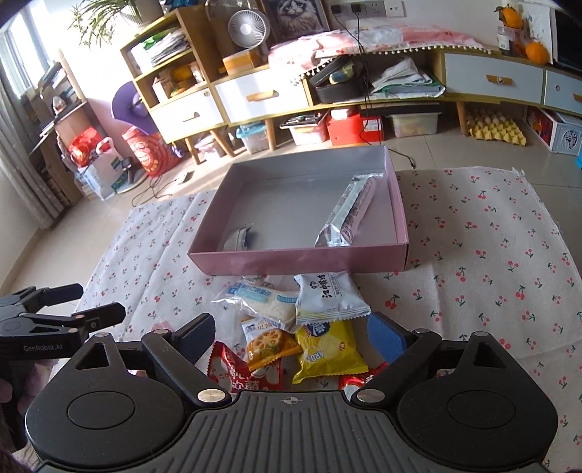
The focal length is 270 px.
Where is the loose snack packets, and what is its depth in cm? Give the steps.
Pixel: (309, 320)
Endpoints: (295, 300), (360, 296)
Span in the image = √((360 - 295)² + (300 - 296)²) = 65 px
Physical span ≈ 5.9 cm
Depth = focal length × physical span / span in the image = 270 × 5.9 / 65 = 24.5 cm
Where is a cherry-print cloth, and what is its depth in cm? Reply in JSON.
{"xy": [473, 255], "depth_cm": 26.2}
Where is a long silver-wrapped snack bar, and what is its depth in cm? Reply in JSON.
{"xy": [347, 215], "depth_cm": 30.7}
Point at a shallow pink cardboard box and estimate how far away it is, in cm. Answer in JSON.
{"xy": [302, 260], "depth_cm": 29.0}
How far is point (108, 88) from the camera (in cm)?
123.8
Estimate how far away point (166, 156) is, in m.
1.398
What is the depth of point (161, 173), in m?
1.441
